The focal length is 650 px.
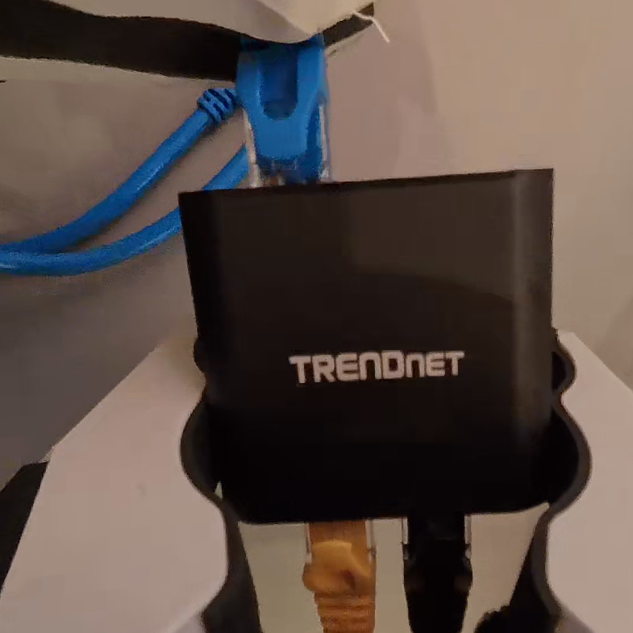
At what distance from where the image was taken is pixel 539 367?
0.302 ft

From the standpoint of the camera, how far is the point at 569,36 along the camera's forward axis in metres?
0.22

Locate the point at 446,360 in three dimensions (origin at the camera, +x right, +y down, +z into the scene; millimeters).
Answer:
(19, 7, 91)

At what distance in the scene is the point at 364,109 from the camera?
21.7cm

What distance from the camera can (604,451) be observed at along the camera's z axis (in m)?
0.09

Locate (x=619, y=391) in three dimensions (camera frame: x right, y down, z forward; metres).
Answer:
(0.050, 0.013, 0.101)

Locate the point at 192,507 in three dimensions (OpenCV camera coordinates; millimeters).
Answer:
(-15, 25, 83)

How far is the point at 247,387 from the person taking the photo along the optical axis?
0.316 ft

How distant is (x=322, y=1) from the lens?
3.46 inches

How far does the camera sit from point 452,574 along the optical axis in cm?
10.2

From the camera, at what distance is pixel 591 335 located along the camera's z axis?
220mm

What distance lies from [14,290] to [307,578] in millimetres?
143

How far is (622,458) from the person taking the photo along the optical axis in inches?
3.37
